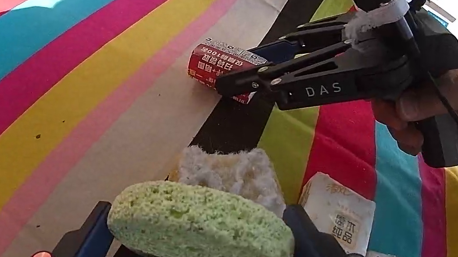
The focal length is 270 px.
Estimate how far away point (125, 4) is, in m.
0.274
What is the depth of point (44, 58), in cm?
21.2
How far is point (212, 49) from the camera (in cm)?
21.3
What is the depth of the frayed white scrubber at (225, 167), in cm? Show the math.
True size ≈ 5.8 cm
Opposite edges: (182, 152), (280, 186)
Size in pixels = sqrt((280 - 182)^2 + (186 - 152)^2) = 104 px
Distance from the camera = focal length * true size / size in pixels = 270 * 5.8 / 104 = 15.1 cm
